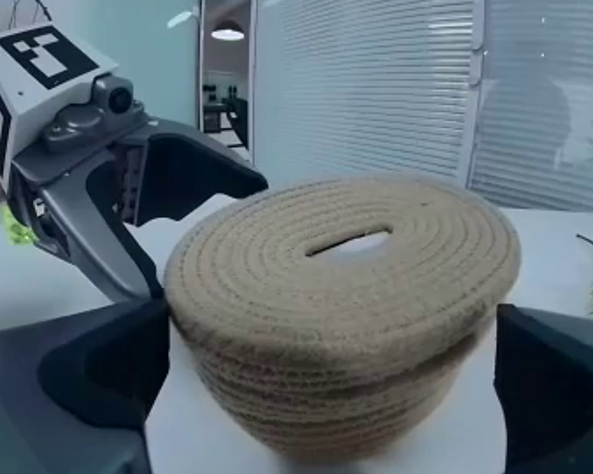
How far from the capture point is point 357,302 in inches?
3.96

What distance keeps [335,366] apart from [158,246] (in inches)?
12.62

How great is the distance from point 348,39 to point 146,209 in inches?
36.65

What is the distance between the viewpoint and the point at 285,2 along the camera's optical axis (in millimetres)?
917

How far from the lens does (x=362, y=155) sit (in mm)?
903

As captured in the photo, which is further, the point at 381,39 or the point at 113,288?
the point at 381,39

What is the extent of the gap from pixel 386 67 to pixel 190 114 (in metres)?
1.73

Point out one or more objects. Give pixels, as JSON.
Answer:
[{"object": "box wall", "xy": [341, 402]}]

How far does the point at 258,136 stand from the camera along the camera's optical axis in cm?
135.4

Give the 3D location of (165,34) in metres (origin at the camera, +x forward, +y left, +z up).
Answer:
(1.498, 1.017, 1.423)

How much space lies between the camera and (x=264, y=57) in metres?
1.14

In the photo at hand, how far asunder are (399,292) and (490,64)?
0.74 meters

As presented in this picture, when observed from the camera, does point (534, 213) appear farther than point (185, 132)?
Yes

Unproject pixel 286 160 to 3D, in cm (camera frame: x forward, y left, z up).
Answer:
(123.7, 5.0, 36.4)

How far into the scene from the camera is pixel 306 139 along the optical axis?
1.10m

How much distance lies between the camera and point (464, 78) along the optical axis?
0.54m

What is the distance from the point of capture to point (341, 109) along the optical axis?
90.1 cm

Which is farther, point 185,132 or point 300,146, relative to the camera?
point 300,146
